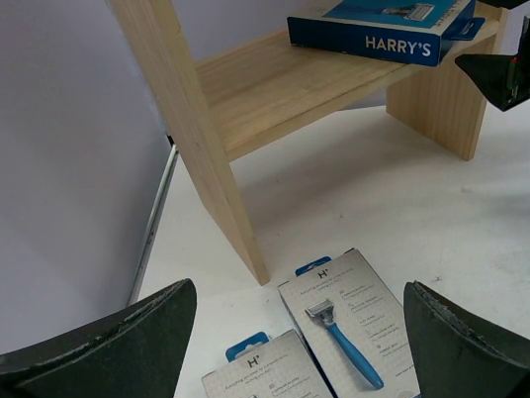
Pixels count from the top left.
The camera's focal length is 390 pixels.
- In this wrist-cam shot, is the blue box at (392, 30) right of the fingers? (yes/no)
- yes
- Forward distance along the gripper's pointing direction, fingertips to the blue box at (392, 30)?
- About 13.6 inches along the axis.
